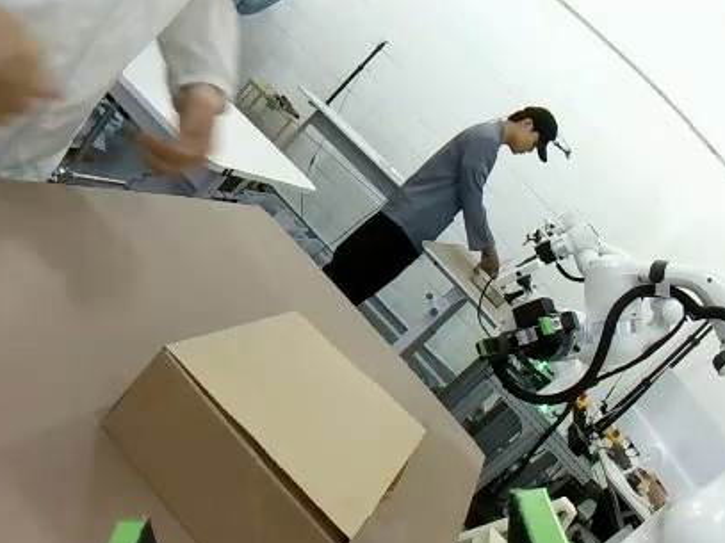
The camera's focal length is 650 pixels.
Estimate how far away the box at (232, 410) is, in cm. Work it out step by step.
Physical size ≈ 17.6 cm
Edge pixels: (167, 345), (355, 532)
Size in the image = √((355 - 167)² + (532 - 345)²) = 265 px
Depth = focal length × physical size / size in the image = 650 × 17.6 / 265 = 43.2 cm
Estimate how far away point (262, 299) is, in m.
0.82
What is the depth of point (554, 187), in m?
3.98
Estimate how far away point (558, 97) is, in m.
3.87
